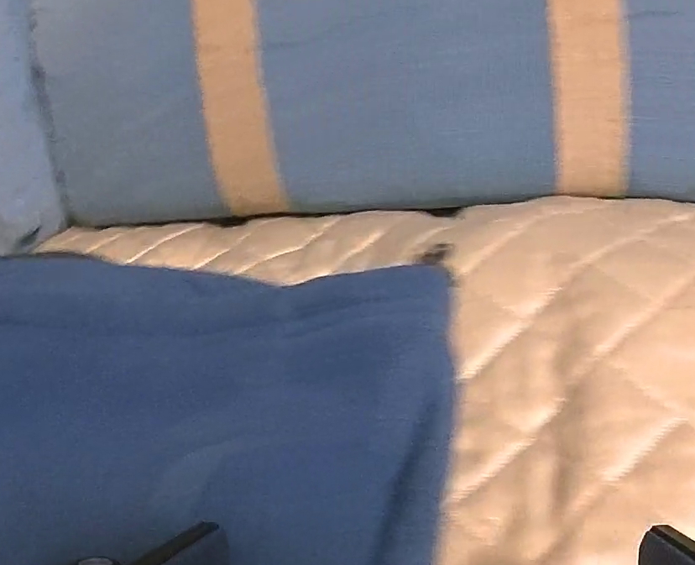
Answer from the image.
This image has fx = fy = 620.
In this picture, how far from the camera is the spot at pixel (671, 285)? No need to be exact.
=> about 0.27 meters
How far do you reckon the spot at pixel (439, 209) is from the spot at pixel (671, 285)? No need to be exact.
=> about 0.16 meters
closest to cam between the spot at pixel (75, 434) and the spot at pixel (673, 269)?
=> the spot at pixel (75, 434)
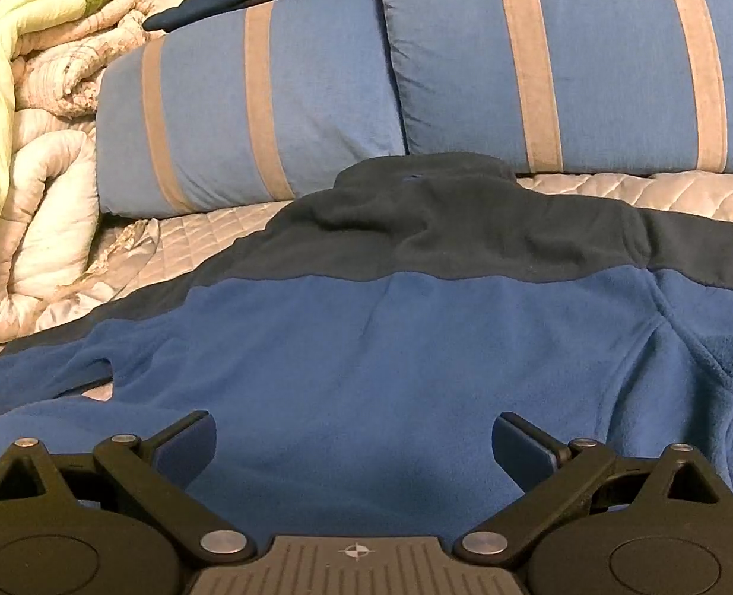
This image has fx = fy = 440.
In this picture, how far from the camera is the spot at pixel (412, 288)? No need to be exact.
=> about 0.36 meters
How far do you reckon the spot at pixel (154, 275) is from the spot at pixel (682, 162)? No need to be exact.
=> about 0.71 meters
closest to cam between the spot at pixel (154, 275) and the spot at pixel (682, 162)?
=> the spot at pixel (682, 162)
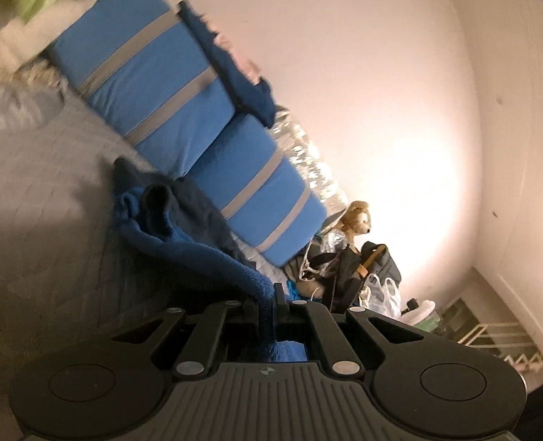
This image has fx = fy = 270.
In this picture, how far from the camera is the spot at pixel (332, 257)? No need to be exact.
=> about 1.12 meters
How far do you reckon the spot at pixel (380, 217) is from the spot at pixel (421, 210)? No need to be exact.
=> about 0.43 meters
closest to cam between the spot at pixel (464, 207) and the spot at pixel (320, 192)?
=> the spot at pixel (320, 192)
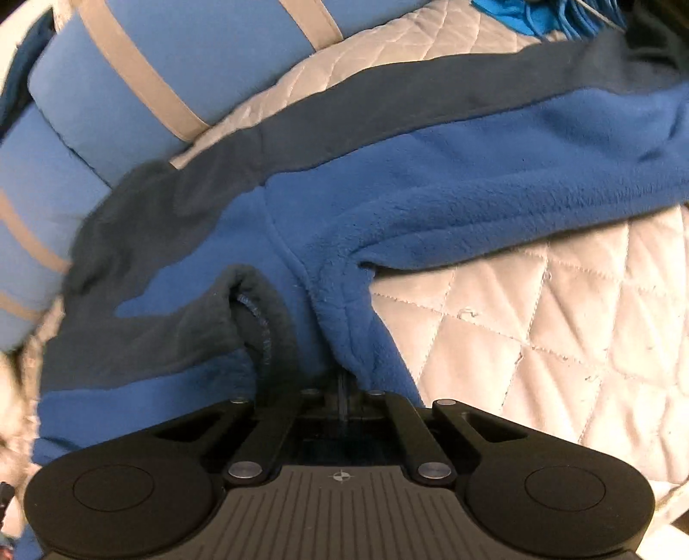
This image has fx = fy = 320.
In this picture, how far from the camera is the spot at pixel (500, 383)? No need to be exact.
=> about 0.13 meters
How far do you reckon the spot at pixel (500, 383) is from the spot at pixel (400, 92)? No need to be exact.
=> about 0.20 meters
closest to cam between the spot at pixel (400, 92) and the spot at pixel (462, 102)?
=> the spot at pixel (462, 102)
